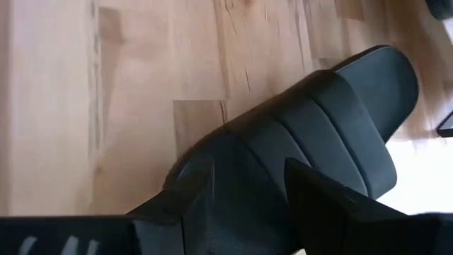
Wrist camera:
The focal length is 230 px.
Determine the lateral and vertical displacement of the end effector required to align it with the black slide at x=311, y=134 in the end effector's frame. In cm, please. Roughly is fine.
3 right, 1 up
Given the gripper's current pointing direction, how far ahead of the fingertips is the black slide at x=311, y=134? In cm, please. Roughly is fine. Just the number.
2
